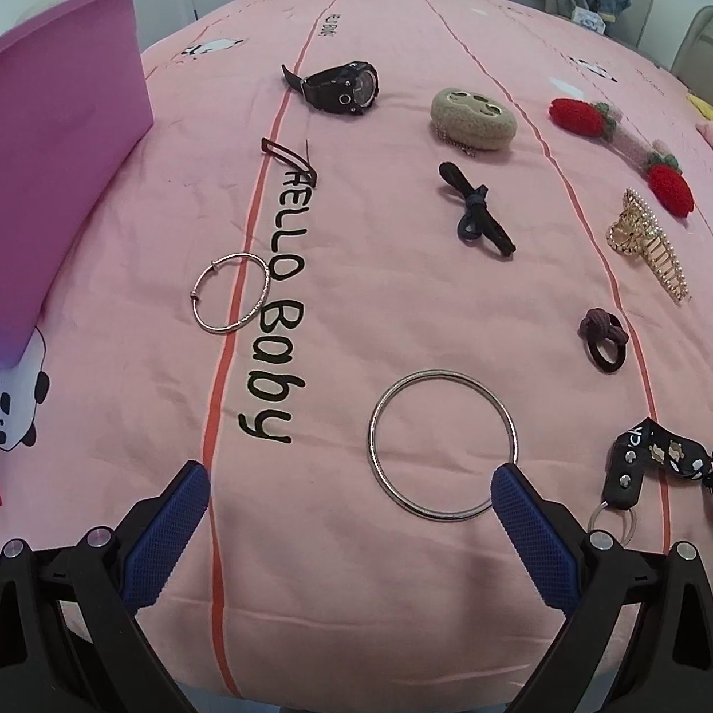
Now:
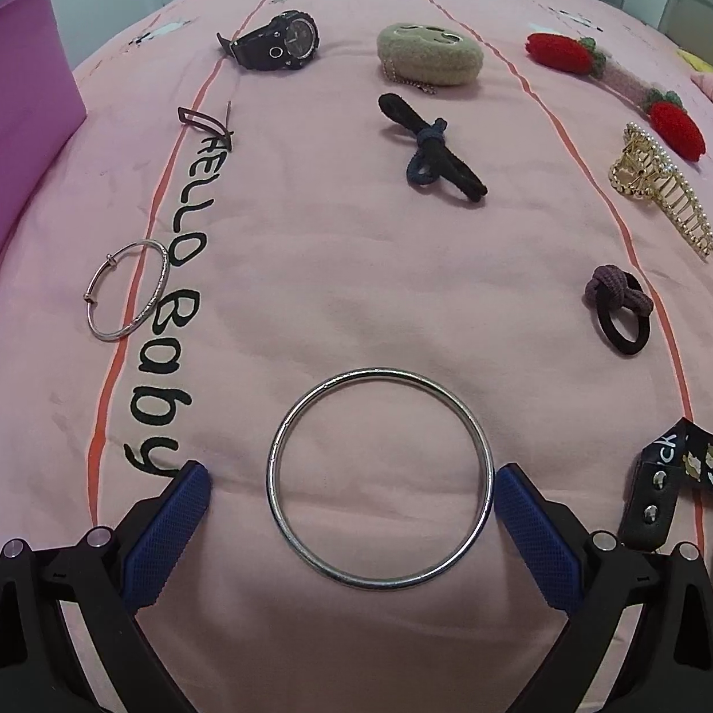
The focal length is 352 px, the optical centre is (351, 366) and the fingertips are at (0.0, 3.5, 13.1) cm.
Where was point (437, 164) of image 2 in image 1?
[480, 225]
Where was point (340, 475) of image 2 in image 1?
[419, 441]
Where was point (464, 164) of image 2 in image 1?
[500, 226]
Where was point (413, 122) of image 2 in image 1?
[463, 187]
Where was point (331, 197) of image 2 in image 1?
[403, 242]
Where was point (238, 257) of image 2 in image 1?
[333, 280]
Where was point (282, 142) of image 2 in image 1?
[359, 188]
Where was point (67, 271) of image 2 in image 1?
[161, 269]
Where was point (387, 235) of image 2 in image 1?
[447, 276]
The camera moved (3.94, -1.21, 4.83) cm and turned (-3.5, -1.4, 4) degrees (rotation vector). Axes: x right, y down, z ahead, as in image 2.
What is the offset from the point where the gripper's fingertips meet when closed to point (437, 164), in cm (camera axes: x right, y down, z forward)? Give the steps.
Match in image 1: (480, 225)
Lens distortion: too large to triangulate
Depth ≈ 14.0 cm
Right of the camera ≈ 3.9 cm
Down from the camera ≈ -9.3 cm
Offset = (right, down, depth) - fingertips = (3.9, -9.3, 14.0) - (0.0, 3.5, 13.1) = (3.9, -12.8, 0.9) cm
Would the fingertips close on that exact spot? no
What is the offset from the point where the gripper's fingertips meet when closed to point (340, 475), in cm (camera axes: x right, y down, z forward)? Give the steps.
Match in image 1: (419, 441)
Lens distortion: small
With the camera's turn undone = (419, 441) rotated by (3.5, 1.4, -4) degrees = (431, 414)
Shift in x = 431 - 340 = 91 px
Pixels from centre = 431 - 351 = 80 px
Depth = (focal length · move right - pixels from centre · move ahead) / shift = (352 · 3.94 - 80 · 4.83) / 91 = (1386.88 - 386.4) / 91 = 1000.48 / 91 = 11.0 cm
Right of the camera = (x - centre x) · depth / focal length = (340 - 351) · 11.0 / 352 = -0.3 cm
Down from the camera = (y - centre y) · depth / focal length = (475 - 366) · 11.0 / 352 = 3.4 cm
Offset = (right, down, depth) - fingertips = (-0.3, 3.4, 11.0) - (0.0, 3.5, 13.1) = (-0.3, -0.1, -2.1) cm
Would the fingertips close on that exact spot? yes
